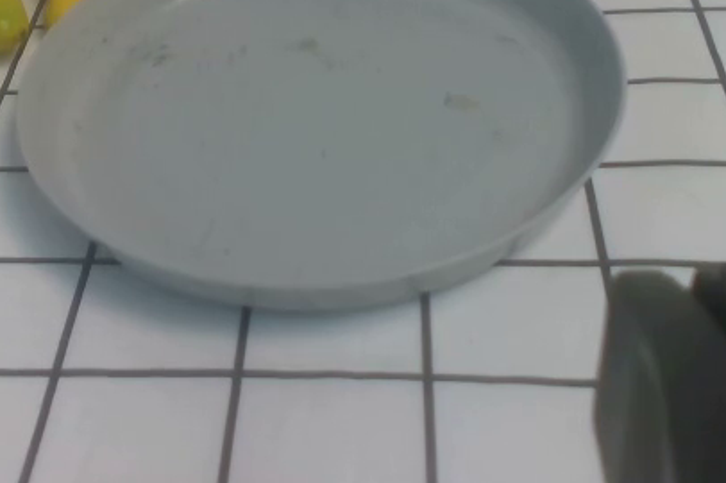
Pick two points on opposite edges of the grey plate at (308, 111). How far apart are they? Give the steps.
Real span: about 18.4 cm
Edges: (18, 123), (622, 100)
Apparent span = sqrt((622 - 18)^2 + (123 - 100)^2) = 604 px
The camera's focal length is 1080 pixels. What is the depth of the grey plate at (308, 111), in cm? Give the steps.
Distance = focal length * real span / apparent span = 1080 * 18.4 / 604 = 32.9 cm
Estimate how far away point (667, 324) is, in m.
0.100
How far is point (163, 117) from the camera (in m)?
0.359
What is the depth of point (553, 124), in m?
0.336
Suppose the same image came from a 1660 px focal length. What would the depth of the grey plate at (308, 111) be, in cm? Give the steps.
Distance = focal length * real span / apparent span = 1660 * 18.4 / 604 = 50.6 cm
